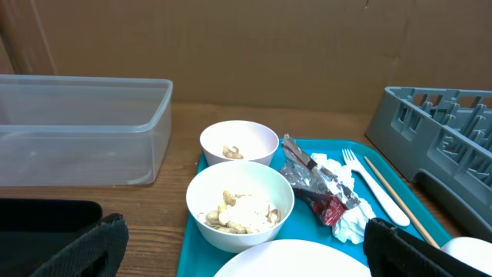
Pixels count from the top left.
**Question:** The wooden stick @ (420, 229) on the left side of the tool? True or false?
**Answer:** False

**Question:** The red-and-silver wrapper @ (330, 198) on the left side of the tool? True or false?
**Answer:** False

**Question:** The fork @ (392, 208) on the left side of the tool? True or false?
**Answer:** False

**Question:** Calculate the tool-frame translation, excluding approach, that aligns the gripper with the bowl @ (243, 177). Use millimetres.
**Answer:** Left: 4 millimetres, down: 117 millimetres

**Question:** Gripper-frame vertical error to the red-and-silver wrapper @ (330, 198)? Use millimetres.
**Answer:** Down: 111 millimetres

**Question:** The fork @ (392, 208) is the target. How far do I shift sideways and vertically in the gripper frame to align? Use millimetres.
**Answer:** Right: 192 millimetres, down: 153 millimetres

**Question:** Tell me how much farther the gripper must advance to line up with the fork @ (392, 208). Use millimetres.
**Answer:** 182 millimetres

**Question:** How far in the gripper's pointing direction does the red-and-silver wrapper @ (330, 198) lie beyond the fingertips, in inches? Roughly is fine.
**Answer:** 6 inches

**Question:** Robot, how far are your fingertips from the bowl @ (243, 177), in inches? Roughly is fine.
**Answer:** 9 inches

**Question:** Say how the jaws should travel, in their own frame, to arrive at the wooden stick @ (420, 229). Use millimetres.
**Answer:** Right: 211 millimetres, down: 158 millimetres, forward: 151 millimetres

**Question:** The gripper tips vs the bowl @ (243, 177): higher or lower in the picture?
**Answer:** Lower

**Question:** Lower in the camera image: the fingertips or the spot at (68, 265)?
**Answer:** The spot at (68, 265)

